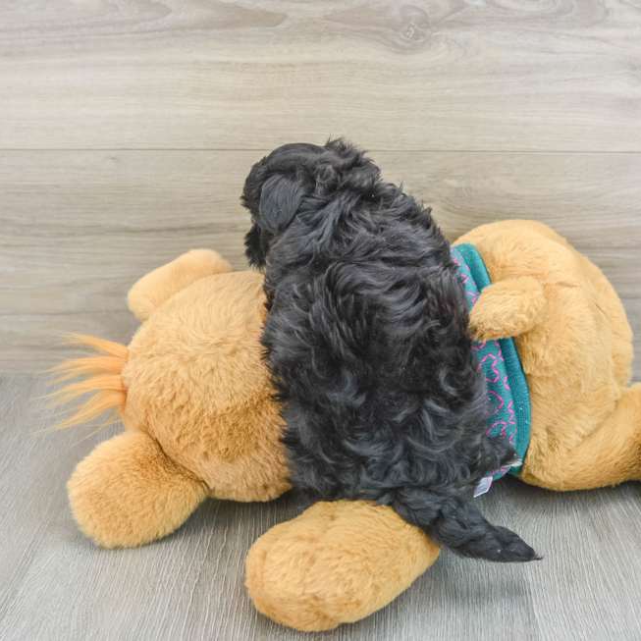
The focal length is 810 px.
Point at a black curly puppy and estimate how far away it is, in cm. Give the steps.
Location: (372, 347)
Opposite edges: (293, 146), (466, 556)
Size in pixels = √((466 - 293)² + (556 - 146)²) = 445 px
Actual size ≈ 26.9 cm
Distance = focal length × actual size / size in pixels = 810 × 26.9 / 445 = 49.0 cm
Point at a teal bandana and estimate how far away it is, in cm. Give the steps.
Location: (496, 371)
Opposite edges: (470, 245), (517, 471)
Size in pixels = √((517 - 470)² + (471 - 245)²) = 231 px
Actual size ≈ 15.6 cm
Distance = focal length × actual size / size in pixels = 810 × 15.6 / 231 = 54.7 cm
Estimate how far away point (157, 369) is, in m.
0.54
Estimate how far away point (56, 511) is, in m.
0.60
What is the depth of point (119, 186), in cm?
68.2
